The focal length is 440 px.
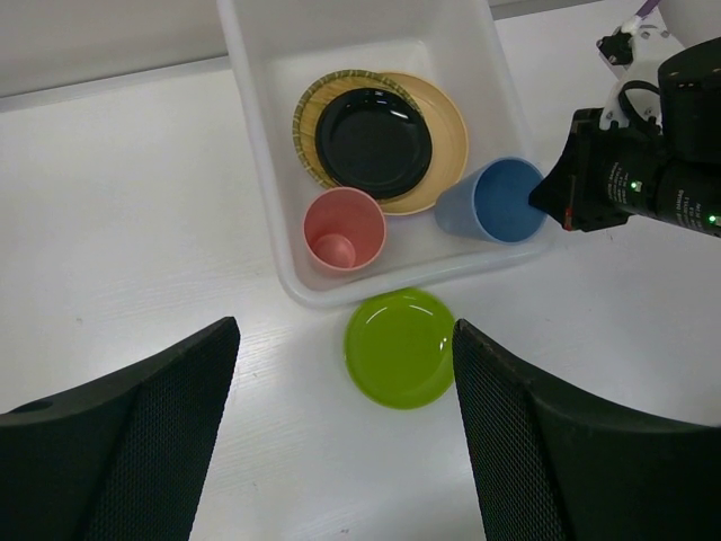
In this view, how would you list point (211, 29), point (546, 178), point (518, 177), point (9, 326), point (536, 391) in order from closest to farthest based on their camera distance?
point (536, 391)
point (546, 178)
point (518, 177)
point (9, 326)
point (211, 29)

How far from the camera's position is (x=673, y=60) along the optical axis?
0.262 m

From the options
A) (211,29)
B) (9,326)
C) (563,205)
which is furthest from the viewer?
(211,29)

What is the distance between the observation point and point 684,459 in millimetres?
46

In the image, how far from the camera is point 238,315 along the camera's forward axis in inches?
21.51

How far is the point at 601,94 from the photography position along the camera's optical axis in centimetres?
67.1

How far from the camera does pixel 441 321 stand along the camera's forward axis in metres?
0.570

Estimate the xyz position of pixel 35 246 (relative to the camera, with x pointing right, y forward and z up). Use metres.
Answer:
(-0.393, 0.529, 0.034)

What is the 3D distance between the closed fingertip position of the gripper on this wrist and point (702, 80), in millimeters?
250

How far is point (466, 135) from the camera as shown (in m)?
0.574

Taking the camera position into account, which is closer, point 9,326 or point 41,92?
point 9,326

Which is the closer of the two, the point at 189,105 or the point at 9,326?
the point at 9,326

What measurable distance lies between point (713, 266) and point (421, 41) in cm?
54.2

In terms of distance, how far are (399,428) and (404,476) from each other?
0.057 meters

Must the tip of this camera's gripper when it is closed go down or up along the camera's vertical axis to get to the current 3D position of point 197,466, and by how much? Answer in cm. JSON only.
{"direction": "down", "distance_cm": 3.3}

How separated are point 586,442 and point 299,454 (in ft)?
1.705

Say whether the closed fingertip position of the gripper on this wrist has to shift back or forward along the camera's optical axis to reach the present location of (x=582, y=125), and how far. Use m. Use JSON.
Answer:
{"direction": "forward", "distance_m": 0.197}

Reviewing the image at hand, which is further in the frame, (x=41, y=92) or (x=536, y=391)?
(x=41, y=92)

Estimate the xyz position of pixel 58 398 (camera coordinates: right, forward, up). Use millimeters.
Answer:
(-55, 80, -23)

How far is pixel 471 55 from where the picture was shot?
55.0cm

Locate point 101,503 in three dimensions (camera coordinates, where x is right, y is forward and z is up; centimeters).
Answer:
(-4.3, 7.3, -3.8)

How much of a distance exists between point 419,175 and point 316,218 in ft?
0.531

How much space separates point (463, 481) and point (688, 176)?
42.6cm

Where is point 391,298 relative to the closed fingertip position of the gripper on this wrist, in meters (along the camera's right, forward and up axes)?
(0.045, 0.413, -0.013)

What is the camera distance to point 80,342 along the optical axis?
51.9 cm

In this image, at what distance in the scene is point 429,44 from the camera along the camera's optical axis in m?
0.630

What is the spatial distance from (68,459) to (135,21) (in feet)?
1.944
